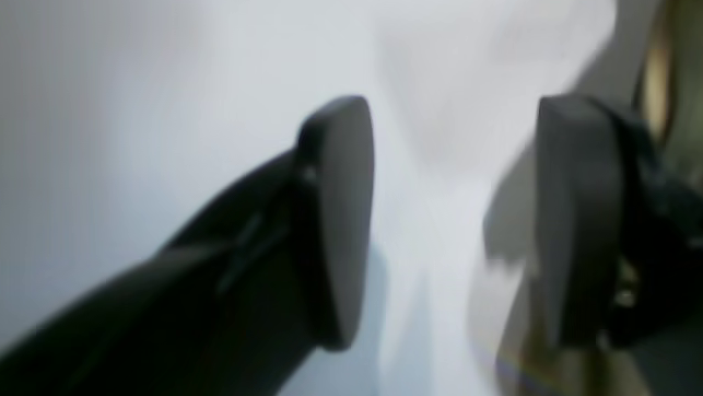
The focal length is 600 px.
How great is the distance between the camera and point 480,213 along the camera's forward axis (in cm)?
18.4

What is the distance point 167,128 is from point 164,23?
0.110ft

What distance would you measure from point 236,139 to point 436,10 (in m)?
0.077

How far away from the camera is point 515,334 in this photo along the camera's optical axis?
0.586 feet

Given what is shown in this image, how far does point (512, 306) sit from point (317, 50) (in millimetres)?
102

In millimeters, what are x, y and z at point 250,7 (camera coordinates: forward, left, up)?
(196, 31, 61)

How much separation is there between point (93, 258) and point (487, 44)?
0.135 metres

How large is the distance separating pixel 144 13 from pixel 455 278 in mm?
126

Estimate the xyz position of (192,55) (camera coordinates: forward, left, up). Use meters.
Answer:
(0.194, 0.047, 0.044)

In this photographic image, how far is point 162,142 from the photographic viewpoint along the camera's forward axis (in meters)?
0.191

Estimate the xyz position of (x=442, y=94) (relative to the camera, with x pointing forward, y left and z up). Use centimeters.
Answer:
(19.0, -3.0, 3.4)

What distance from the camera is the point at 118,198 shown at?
0.619ft

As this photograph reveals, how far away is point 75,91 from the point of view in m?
0.194

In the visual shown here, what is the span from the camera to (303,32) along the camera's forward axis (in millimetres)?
195

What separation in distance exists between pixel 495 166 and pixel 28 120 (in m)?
0.139

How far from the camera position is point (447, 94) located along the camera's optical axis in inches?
7.47

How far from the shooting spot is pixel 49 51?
0.196m

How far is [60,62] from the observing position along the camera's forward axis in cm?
19.6
